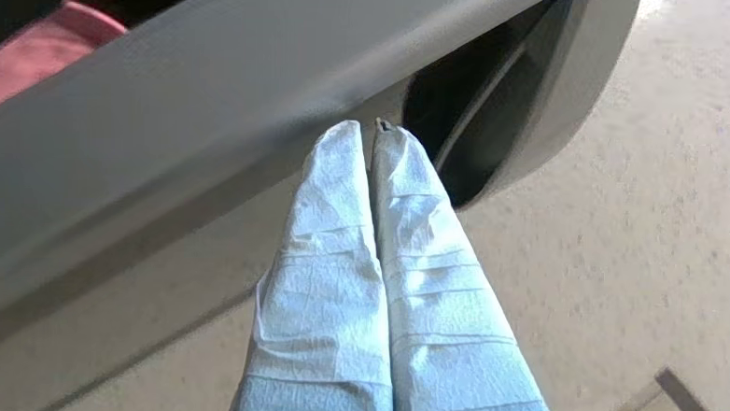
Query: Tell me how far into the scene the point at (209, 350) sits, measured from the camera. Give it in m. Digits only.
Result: 0.371
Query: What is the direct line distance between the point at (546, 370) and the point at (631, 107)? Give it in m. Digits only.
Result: 0.185
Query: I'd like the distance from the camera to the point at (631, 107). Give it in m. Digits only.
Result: 0.424
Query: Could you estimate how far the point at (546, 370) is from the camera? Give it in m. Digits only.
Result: 0.392
